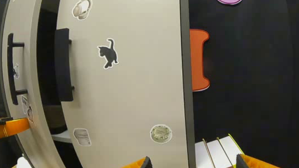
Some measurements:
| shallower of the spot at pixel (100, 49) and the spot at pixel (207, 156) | spot at pixel (100, 49) |
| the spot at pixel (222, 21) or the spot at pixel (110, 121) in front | spot at pixel (110, 121) |
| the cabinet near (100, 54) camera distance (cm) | 34.6 |
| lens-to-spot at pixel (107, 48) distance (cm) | 34.4 |
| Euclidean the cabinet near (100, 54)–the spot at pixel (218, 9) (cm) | 73.1 |
